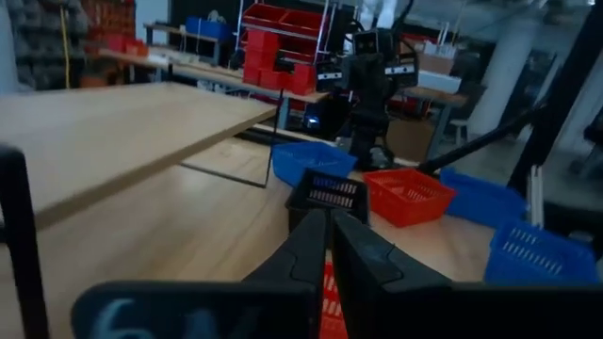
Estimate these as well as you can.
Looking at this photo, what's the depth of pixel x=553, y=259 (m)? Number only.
0.461

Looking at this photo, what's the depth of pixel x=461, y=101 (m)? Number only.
2.089

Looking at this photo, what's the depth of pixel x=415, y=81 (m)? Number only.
0.537

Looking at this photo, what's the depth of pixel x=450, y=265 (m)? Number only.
0.442

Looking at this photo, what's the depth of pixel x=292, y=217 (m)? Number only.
0.397

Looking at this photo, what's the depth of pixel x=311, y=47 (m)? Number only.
3.957

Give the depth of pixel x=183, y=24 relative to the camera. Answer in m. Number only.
4.330

